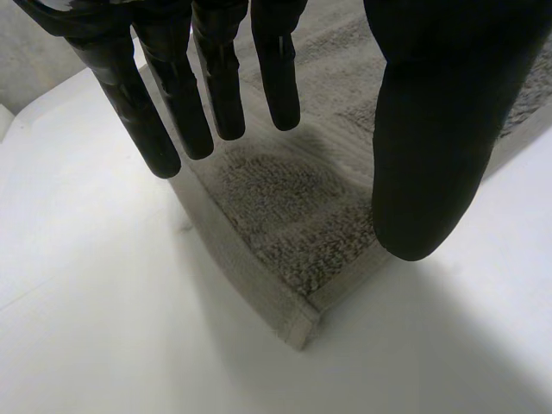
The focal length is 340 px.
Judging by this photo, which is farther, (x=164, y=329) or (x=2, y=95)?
(x=2, y=95)

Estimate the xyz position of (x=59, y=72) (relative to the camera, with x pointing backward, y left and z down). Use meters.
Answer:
(-0.608, 0.393, -0.250)

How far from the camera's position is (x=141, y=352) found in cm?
15.6

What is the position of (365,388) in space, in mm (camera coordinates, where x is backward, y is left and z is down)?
(-123, -32, 65)

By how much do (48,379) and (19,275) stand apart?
107 millimetres

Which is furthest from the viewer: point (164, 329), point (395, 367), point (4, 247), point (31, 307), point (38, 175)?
point (38, 175)

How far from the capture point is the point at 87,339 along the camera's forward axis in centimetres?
17.3

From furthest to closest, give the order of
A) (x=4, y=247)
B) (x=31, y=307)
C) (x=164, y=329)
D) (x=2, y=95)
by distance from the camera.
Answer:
1. (x=2, y=95)
2. (x=4, y=247)
3. (x=31, y=307)
4. (x=164, y=329)

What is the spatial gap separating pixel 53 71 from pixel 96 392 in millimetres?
647

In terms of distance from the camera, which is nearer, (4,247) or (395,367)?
(395,367)

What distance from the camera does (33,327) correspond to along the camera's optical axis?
0.644 feet

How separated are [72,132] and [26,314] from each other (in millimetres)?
257

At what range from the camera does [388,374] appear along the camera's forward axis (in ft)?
0.406

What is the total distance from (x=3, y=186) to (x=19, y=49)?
338 mm

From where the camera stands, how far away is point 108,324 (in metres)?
0.173

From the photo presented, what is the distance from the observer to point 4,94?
595 millimetres

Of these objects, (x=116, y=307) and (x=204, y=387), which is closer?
(x=204, y=387)

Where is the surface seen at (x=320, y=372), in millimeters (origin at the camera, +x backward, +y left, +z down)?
(-130, -17, 63)

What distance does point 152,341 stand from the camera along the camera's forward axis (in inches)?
6.23

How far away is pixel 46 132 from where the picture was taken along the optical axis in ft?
1.448

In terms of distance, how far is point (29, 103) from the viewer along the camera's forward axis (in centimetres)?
61.2

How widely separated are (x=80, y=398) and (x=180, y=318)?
56 mm

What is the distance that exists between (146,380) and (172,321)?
27mm
